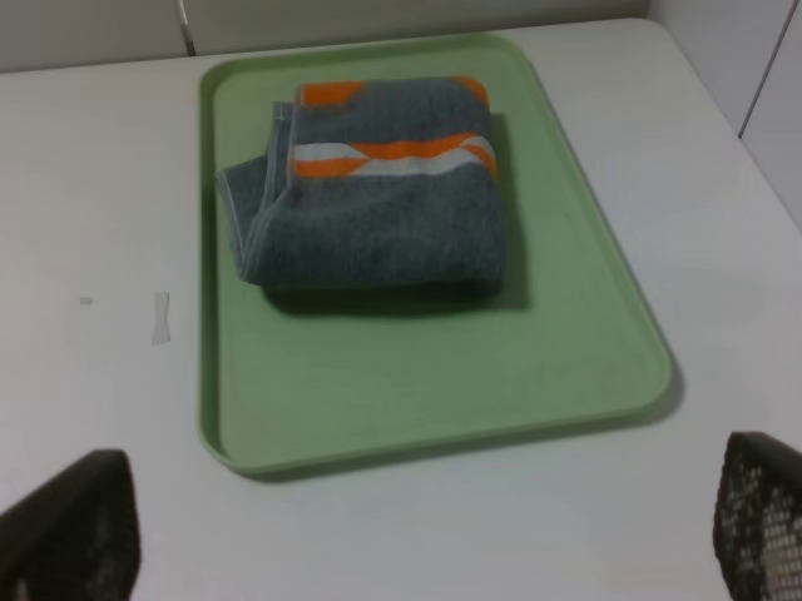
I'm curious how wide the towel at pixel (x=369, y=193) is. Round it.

I'd estimate 18 cm.

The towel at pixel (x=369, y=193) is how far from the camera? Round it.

Somewhere near 46 cm.

